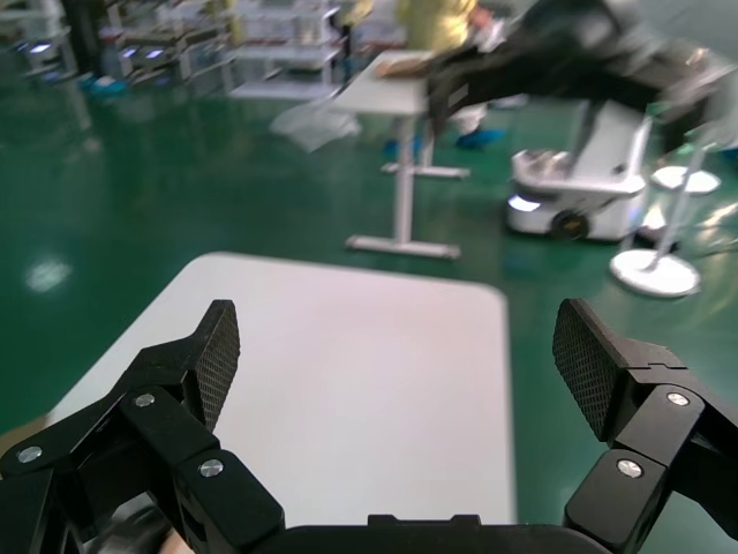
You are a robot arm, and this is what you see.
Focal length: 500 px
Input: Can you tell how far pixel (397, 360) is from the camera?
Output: around 70.4 cm
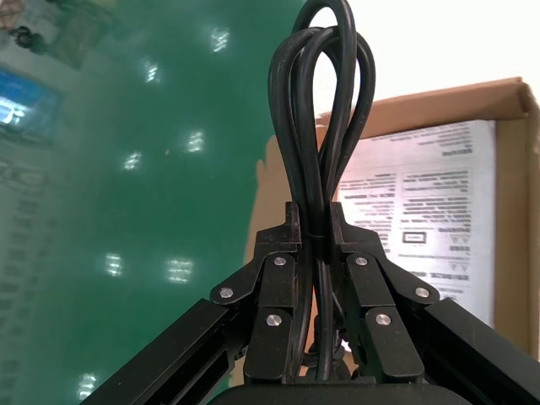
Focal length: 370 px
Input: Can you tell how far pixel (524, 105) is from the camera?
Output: around 25.5 cm
